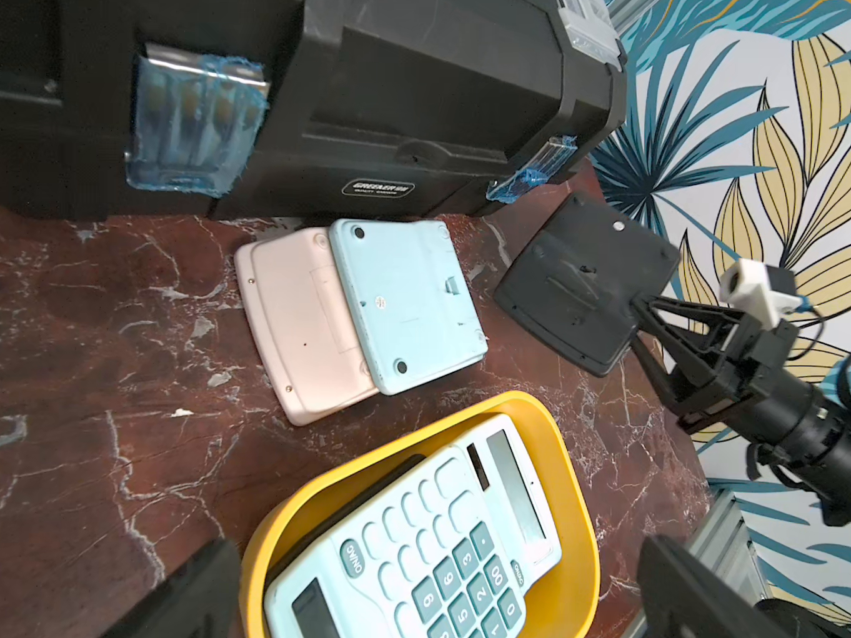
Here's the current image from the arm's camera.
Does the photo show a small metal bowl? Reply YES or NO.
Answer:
NO
